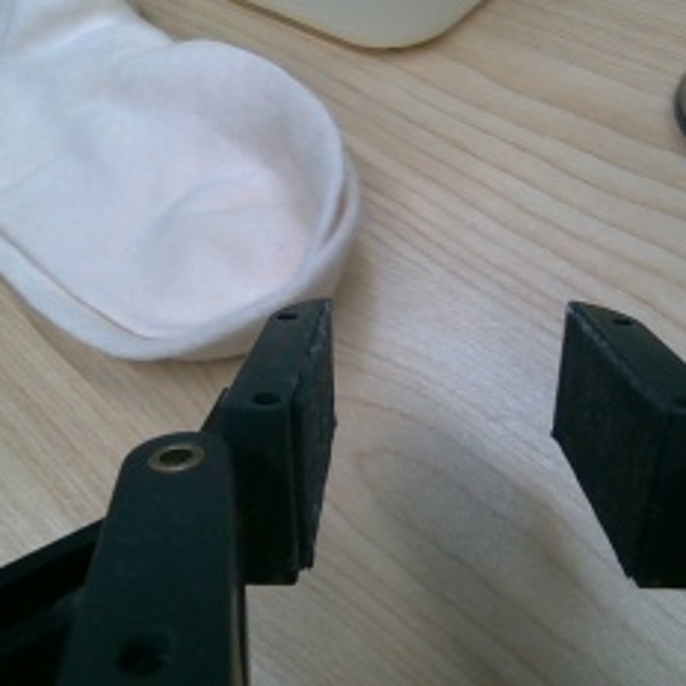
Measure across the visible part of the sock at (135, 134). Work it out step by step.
Real span ≈ 8.0 cm
Opposite edges: (2, 274), (221, 45)
Span in the image = sqrt((221 - 2)^2 + (274 - 45)^2) = 317 px
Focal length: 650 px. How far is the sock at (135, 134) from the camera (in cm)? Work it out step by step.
Depth = focal length * real span / span in the image = 650 * 8.0 / 317 = 16.4 cm
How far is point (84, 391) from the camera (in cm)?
14.2
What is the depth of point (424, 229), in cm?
15.8
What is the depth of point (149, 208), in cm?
16.1
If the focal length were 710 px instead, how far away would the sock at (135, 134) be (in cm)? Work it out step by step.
Depth = focal length * real span / span in the image = 710 * 8.0 / 317 = 17.9 cm
